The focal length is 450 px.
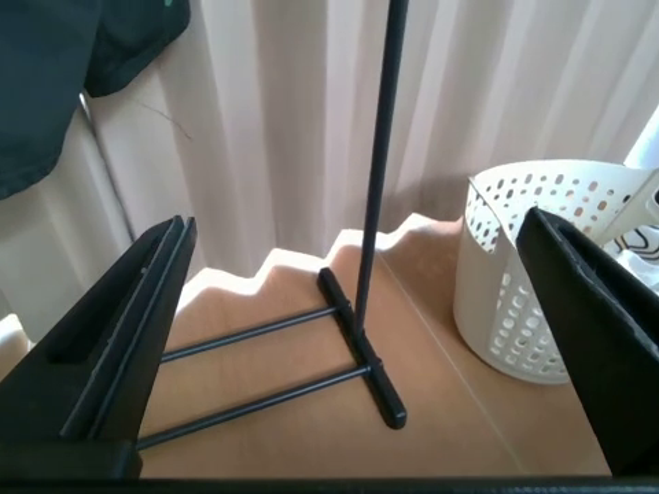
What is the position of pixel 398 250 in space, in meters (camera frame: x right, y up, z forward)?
(0.186, -0.008, 1.218)

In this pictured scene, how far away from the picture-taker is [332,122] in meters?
0.884

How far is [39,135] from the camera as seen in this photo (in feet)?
1.081

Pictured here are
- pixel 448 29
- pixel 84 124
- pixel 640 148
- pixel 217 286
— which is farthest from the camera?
pixel 640 148

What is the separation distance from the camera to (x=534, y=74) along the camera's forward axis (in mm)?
1001

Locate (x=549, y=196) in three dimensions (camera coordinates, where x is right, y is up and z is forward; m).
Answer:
(0.488, 0.111, 1.002)

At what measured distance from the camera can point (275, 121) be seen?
87.9cm

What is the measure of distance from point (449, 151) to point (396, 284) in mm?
347

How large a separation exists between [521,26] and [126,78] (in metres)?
0.757

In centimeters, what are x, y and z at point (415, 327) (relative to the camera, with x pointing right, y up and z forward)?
(19.5, -18.2, 102.7)

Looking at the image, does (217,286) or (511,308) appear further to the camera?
(217,286)

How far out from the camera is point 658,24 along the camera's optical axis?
1.034m

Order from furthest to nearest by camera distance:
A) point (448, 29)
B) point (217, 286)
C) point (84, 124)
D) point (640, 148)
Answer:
point (640, 148)
point (217, 286)
point (448, 29)
point (84, 124)

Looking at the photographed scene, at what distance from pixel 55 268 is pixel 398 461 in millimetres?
741

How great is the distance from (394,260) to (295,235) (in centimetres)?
28.0

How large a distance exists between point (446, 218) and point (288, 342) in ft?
1.853

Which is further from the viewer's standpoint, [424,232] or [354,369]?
[424,232]

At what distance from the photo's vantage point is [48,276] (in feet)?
2.829

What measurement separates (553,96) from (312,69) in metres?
0.629

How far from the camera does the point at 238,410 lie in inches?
33.47

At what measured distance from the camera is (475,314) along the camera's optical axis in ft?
2.948

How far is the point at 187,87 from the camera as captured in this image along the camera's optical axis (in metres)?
0.747

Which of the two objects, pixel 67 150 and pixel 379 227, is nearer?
pixel 67 150
